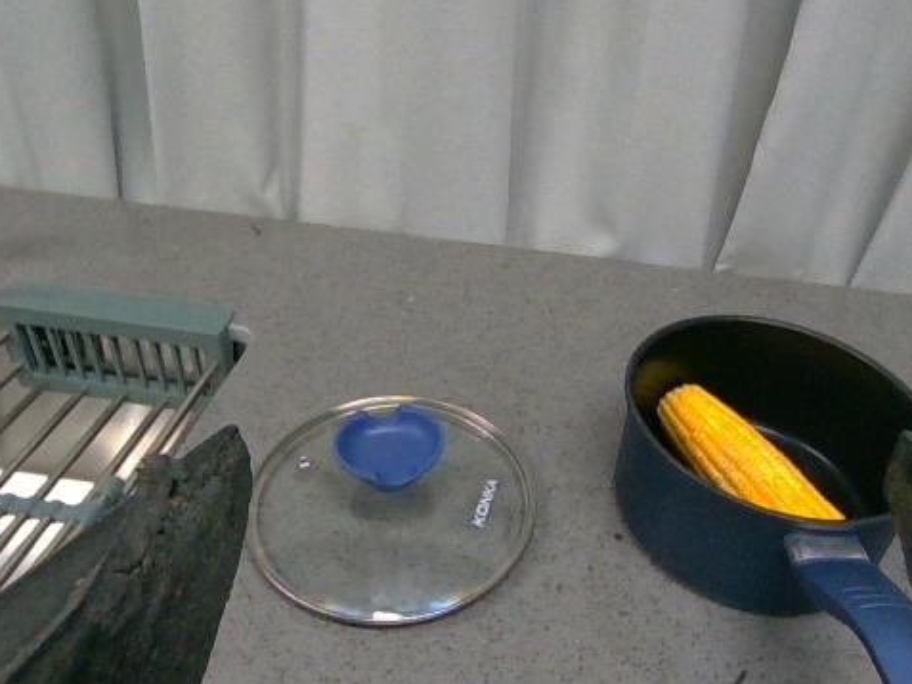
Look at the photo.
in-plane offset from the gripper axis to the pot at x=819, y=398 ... right by 198 mm and down by 221 mm
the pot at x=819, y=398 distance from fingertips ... 433 mm
